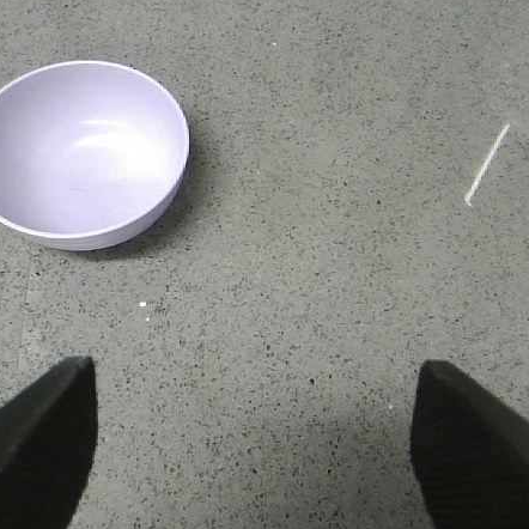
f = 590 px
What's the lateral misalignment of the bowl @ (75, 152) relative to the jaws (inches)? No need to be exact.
5 in left
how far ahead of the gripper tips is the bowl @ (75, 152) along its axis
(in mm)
309 mm
